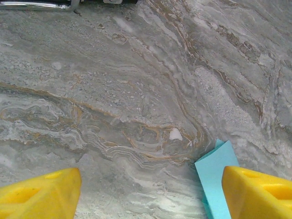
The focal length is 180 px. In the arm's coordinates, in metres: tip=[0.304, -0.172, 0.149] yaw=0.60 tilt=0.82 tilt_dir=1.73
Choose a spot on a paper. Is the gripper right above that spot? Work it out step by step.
Paper: at (215, 166)
Where the gripper would land: (103, 168)
Offset right in the picture ≈ 0.163 m
Offset up in the picture ≈ -0.001 m
Picture right, in the arm's axes = (cos(yaw), sin(yaw)) = (cos(0.60), sin(0.60)) = (0.825, 0.565)
Picture up, in the arm's axes = (-sin(yaw), cos(yaw)) = (-0.565, 0.825)
Move = offset right × picture right + offset up × picture up = 0.163 × (0.825, 0.565) + (-0.001) × (-0.565, 0.825) = (0.135, 0.091) m
Goal = tip + move = (0.304, -0.172) + (0.135, 0.091) = (0.439, -0.081) m
Length of the move = √(0.135² + 0.091²) = 0.163 m
Lined up (within 0.02 m)? 0.163 ≥ 0.02, so no
